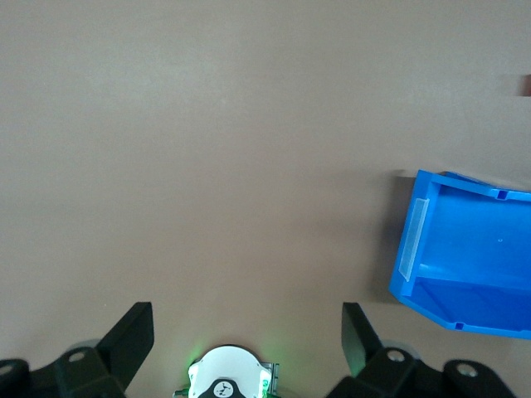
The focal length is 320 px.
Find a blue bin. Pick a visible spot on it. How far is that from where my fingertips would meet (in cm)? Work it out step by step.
Where the fingertips would meet: pixel (247, 324), depth ≈ 16.4 cm
Blue bin: pixel (461, 273), depth ≈ 64.2 cm
Ahead = object depth - fingertip depth = 64.2 - 16.4 = 47.8 cm
Right of the fingertips ≈ 40.0 cm
Down from the fingertips ≈ 8.0 cm
Distance = √(ahead² + right² + down²) = √(47.8² + 40.0² + 8.0²) = 62.8 cm
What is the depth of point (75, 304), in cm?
69.0
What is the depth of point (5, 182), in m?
0.635
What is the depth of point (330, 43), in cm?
55.5
